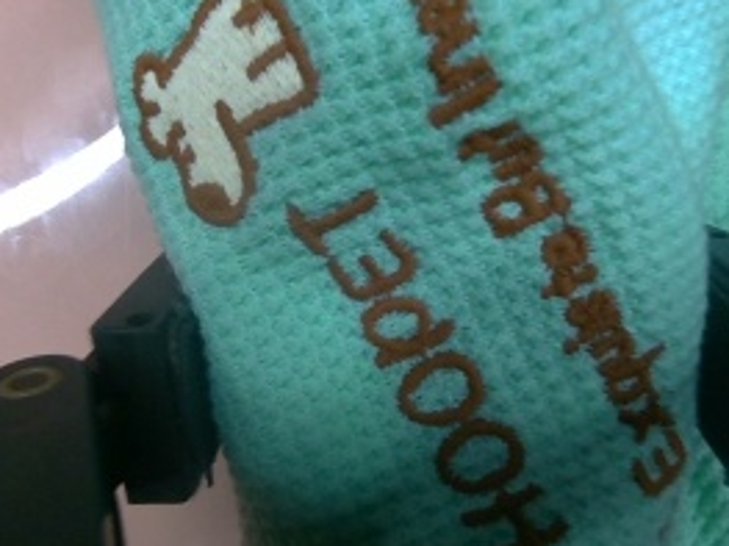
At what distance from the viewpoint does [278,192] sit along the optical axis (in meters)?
0.065

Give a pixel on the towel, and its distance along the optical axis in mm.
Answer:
[442,142], 61 mm

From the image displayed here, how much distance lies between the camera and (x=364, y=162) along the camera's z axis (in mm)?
62

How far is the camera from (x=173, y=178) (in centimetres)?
7.0

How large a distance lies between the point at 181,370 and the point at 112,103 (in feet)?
0.197

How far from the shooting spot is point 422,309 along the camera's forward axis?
65 mm

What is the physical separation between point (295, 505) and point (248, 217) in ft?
0.113

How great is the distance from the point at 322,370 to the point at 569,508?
33mm

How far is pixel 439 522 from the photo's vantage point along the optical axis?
69mm

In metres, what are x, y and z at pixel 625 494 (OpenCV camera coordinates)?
(0.031, 0.026, 0.069)

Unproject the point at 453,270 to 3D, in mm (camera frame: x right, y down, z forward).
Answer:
(9, 0, 63)

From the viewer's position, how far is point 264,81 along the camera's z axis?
0.205 feet

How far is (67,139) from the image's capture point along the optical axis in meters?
0.111

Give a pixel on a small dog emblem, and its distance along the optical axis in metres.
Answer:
(217, 87), 0.065 metres

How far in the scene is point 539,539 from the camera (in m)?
0.069

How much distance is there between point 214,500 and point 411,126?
0.262 feet
